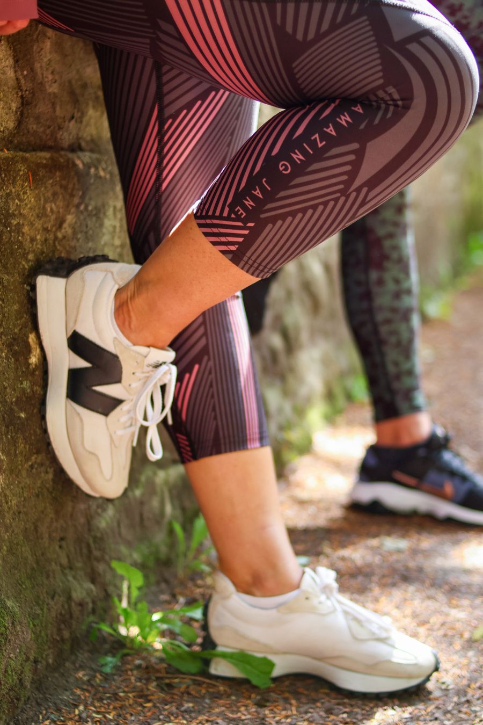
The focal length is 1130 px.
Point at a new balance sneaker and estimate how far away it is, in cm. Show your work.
Position in the image: (96, 375)
Edges: (77, 262), (118, 494)
Apparent size = sqrt((118 - 77)^2 + (494 - 262)^2) = 236 px
Physical size ≈ 25.5 cm
Depth = focal length * physical size / apparent size = 1130 * 25.5 / 236 = 122.1 cm
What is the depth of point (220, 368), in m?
1.261
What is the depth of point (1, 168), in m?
1.171
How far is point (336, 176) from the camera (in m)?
1.091
